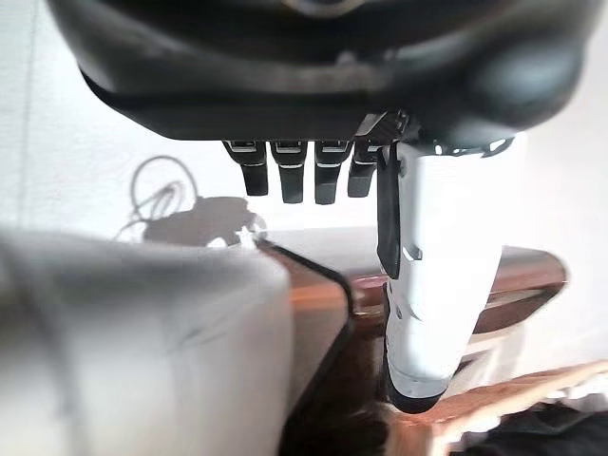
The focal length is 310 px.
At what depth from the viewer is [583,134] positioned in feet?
3.108

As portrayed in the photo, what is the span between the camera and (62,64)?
46.5cm

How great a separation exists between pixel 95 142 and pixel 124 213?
0.116 m

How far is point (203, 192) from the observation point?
20.69 inches

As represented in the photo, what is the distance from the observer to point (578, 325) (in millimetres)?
857

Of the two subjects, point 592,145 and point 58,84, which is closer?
point 58,84

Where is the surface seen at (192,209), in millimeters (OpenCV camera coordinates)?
(-206, -23, 517)

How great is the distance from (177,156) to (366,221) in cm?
37.9

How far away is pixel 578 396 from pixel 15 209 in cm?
69.6

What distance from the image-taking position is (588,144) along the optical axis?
954mm

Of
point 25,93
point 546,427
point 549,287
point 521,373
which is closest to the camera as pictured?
point 546,427

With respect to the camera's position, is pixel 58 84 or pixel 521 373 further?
pixel 521 373

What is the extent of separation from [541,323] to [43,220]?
1.087 m

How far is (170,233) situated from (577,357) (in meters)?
1.082

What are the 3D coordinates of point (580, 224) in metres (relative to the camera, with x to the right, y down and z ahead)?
(0.787, 0.005, 0.905)

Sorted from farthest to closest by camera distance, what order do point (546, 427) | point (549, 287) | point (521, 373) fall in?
point (521, 373) → point (549, 287) → point (546, 427)

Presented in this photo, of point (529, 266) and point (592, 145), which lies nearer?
point (529, 266)

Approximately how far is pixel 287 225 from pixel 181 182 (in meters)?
0.197

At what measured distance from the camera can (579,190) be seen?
0.916 metres

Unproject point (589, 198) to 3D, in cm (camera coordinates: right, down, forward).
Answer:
(83.5, -7.6, 92.9)

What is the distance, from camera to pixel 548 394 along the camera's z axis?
0.842 ft

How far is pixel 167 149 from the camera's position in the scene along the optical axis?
510 mm

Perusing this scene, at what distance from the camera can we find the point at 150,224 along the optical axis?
0.491m
